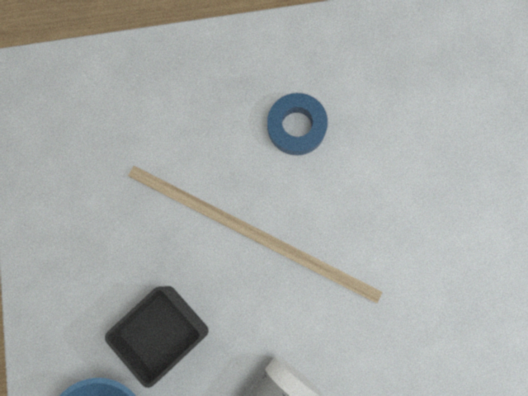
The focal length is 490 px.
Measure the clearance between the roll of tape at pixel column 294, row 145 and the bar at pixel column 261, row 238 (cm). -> 8 centimetres.
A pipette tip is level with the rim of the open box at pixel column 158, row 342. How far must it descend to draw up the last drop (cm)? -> 4 centimetres.
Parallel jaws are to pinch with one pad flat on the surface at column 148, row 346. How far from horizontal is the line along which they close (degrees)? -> 90°.
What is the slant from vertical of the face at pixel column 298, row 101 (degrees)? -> 90°.
